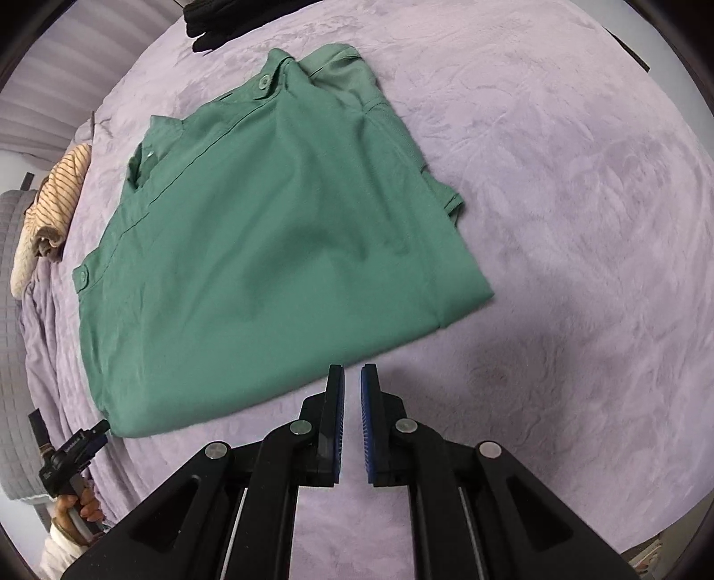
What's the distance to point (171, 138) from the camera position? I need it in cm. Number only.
21.9
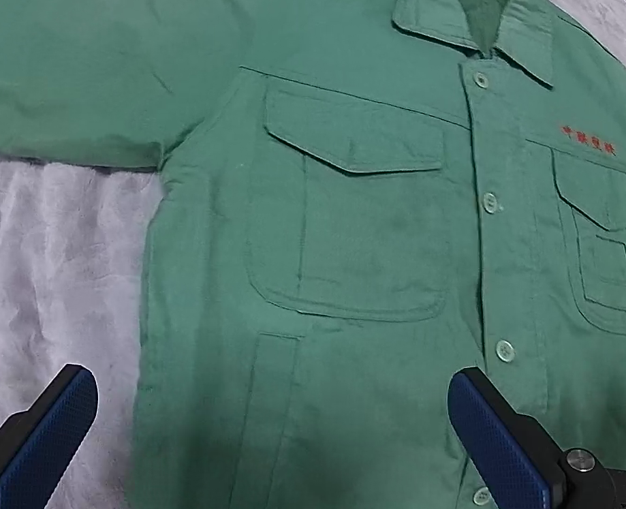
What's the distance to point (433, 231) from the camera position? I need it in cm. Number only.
28.1
